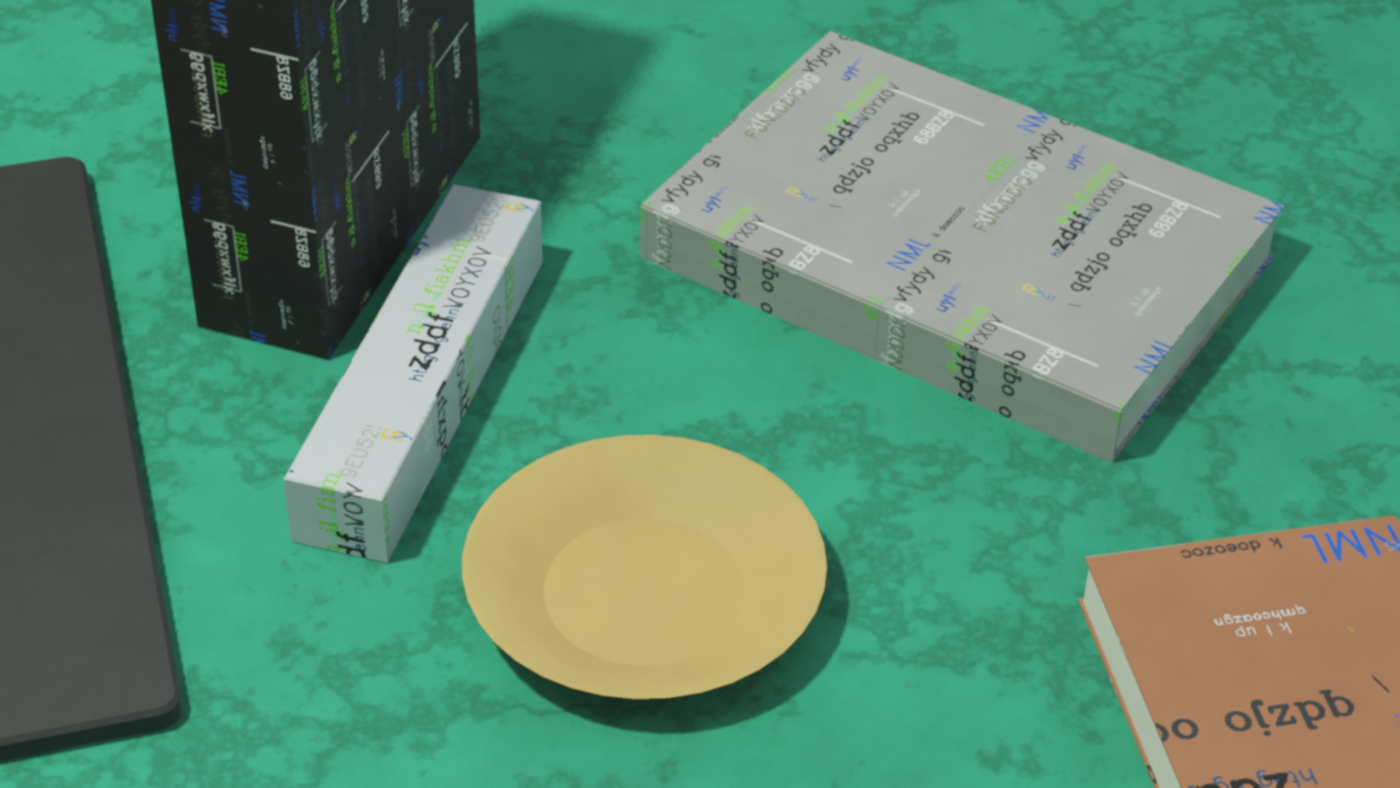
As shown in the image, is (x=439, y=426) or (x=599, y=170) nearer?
(x=439, y=426)

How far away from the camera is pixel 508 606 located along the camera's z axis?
41.07 inches

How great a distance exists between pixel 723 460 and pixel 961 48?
340 millimetres

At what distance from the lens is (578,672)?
101.6cm

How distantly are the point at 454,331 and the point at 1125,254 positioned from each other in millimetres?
295

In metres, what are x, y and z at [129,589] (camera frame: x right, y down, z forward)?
(-0.221, 0.076, 1.048)

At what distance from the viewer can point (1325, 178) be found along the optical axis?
4.171ft

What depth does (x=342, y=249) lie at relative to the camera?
3.770ft

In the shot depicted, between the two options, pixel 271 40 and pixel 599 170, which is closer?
pixel 271 40

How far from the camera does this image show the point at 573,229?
4.048 feet

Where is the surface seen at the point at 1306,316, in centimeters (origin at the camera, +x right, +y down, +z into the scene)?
(26.9, -3.4, 119.8)

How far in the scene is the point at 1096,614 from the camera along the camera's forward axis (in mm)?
1051

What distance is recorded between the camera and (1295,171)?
1.275 metres

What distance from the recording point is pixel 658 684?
3.319 ft

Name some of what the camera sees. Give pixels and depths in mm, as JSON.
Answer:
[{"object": "book", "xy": [964, 240], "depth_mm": 1185}]

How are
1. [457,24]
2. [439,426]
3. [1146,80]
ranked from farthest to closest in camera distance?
[1146,80] → [457,24] → [439,426]

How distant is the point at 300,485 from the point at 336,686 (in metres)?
0.084

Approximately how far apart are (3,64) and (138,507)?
13.22 inches
